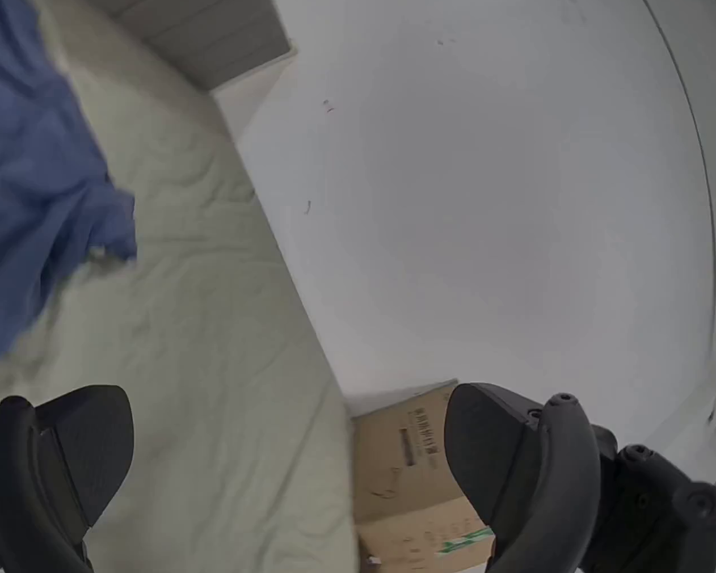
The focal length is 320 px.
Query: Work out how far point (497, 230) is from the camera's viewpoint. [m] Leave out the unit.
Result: 1.241
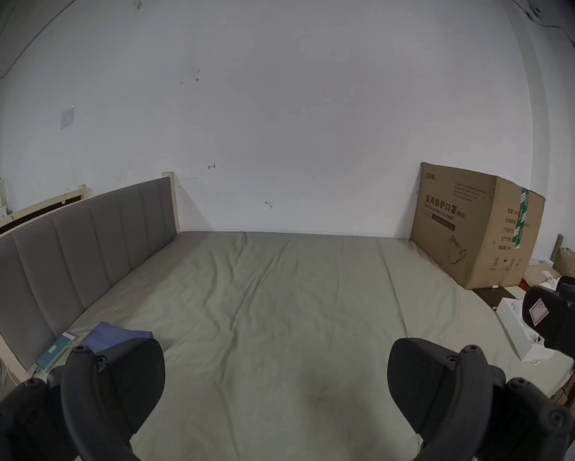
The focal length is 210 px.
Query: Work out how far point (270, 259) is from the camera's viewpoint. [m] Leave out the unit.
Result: 0.917
